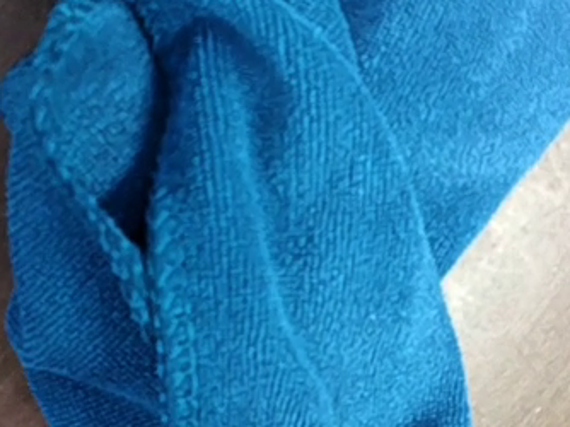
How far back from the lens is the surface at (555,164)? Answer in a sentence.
The distance between the lens and the surface at (555,164) is 6.1 inches.
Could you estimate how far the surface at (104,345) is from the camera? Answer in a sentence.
The surface at (104,345) sits 3.7 inches from the camera.
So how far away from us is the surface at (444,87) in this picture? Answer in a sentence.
The surface at (444,87) lies at roughly 4.7 inches from the camera.
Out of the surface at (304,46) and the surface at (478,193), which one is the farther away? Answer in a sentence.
Out of the surface at (304,46) and the surface at (478,193), the one further from the camera is the surface at (478,193).
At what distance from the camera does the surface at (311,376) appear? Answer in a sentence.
The surface at (311,376) sits 3.8 inches from the camera.
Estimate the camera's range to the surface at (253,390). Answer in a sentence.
The estimated depth of the surface at (253,390) from the camera is 3.5 inches.
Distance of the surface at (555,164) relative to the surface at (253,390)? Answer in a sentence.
The distance separating the surface at (253,390) and the surface at (555,164) is roughly 4.5 inches.
